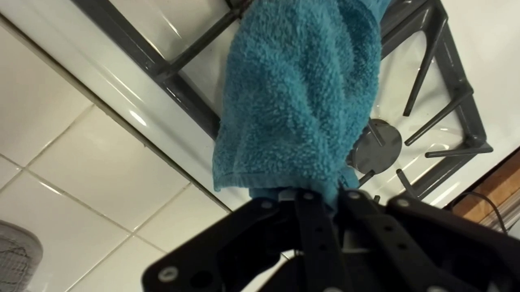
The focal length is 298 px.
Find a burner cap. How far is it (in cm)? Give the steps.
Location: (378, 148)
Edges: (362, 172), (391, 126)
Apparent size = sqrt((391 - 362)**2 + (172 - 126)**2) = 54 px
Physical size ~ 6.5 cm
Distance from the camera = focal length * physical size / apparent size = 298 * 6.5 / 54 = 35.9 cm
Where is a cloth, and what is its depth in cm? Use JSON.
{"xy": [301, 101], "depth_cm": 13.8}
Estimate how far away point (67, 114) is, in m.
0.245
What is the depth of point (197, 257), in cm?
9.1
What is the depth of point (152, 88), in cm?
26.1
